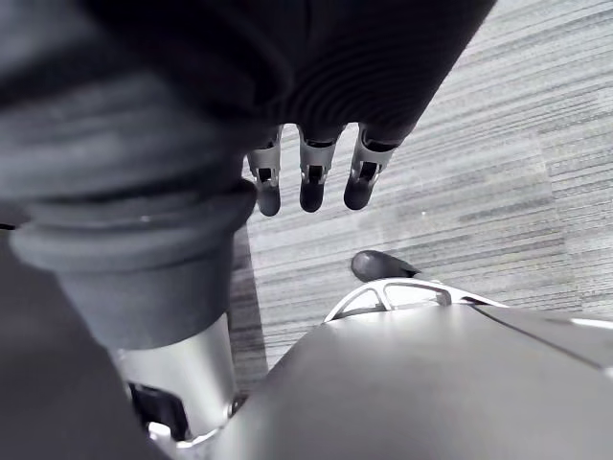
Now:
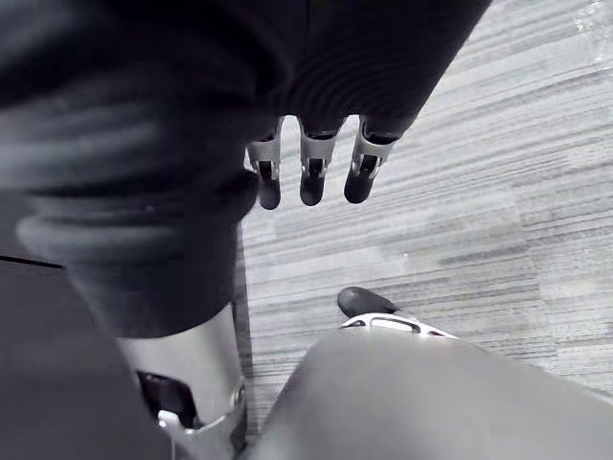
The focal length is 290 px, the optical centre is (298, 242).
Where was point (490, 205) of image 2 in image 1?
[515, 155]
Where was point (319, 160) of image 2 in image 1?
on the gripper
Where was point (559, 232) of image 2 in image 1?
[587, 182]
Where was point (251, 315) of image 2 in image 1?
[258, 286]
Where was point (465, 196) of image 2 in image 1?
[487, 146]
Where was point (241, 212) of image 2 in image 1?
on the gripper
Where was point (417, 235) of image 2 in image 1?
[435, 191]
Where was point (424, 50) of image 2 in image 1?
on the gripper
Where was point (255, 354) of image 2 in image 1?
[265, 325]
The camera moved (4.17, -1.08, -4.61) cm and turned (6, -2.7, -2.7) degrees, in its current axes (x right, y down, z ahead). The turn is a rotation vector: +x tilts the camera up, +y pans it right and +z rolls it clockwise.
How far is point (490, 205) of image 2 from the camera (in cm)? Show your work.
Same point in image 1: (515, 155)
Lens distortion: small
Without the rotation = (515, 155) rotated by (-6, 2.7, 2.7) degrees = (535, 195)
Shift in x = 535 - 490 = 45 px
Pixels from centre = 535 - 298 = 237 px
Depth = (focal length * move right - pixels from centre * move ahead) / shift = (290 * 4.17 - 237 * (-4.61)) / 45 = (1209.3 - (-1092.57)) / 45 = 2301.87 / 45 = 51.2 cm
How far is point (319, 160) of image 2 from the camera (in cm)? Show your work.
Same point in image 1: it moves with the camera, so can't triangulate
Estimated depth: about 15.1 cm
